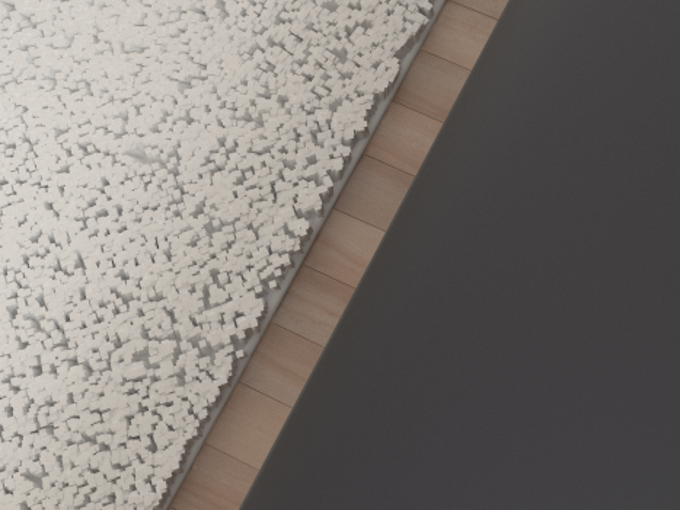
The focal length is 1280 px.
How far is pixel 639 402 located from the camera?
1081mm

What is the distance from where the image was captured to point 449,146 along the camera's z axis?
1.19 m

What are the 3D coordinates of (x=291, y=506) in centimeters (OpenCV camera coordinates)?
(-4, 21, 110)

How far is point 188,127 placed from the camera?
67.4 inches

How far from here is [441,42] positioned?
1.74 m

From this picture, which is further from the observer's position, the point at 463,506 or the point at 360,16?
the point at 360,16

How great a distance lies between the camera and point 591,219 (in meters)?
1.14

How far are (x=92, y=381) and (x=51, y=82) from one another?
43cm

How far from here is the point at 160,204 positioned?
168cm

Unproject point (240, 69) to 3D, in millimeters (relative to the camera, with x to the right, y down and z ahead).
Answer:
(-133, -251, 1735)

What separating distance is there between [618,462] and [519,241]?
0.21 metres

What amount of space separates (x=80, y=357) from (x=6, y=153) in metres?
0.31

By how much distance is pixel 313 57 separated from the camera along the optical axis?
172 centimetres

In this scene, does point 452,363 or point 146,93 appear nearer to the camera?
point 452,363

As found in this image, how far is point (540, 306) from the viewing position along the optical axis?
1119mm

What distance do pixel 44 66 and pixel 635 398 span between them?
3.37 feet

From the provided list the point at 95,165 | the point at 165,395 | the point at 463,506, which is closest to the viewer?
the point at 463,506

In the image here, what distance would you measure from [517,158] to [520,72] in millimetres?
90

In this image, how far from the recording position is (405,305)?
1.14 m

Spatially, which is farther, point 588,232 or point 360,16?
point 360,16

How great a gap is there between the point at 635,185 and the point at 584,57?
0.14m

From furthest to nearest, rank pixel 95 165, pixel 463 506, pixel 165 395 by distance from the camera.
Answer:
pixel 95 165
pixel 165 395
pixel 463 506

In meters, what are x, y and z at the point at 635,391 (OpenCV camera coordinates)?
(0.25, 0.12, 1.08)
